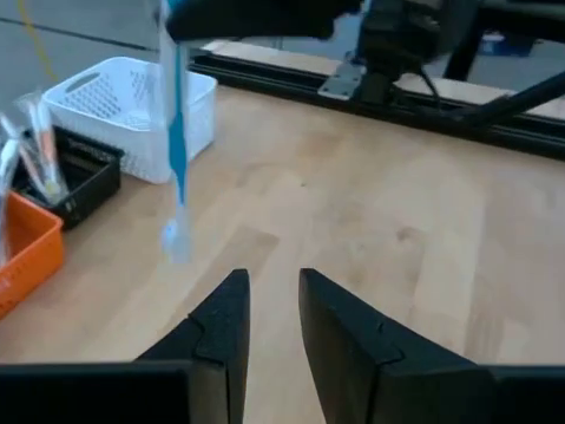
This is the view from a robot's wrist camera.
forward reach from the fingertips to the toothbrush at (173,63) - 100 mm
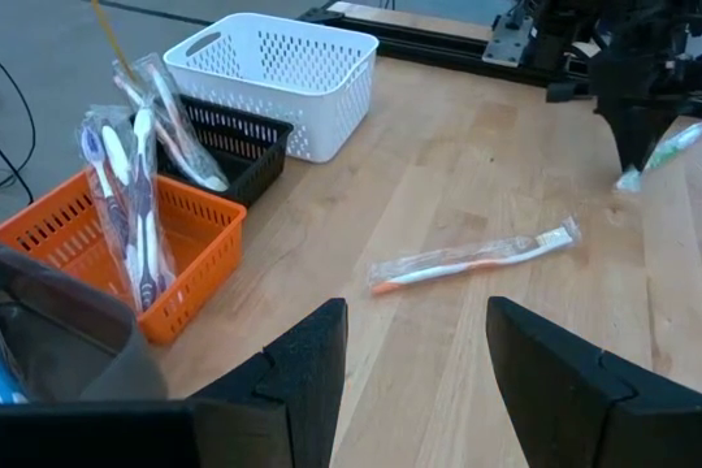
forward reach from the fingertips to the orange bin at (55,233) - 216 mm
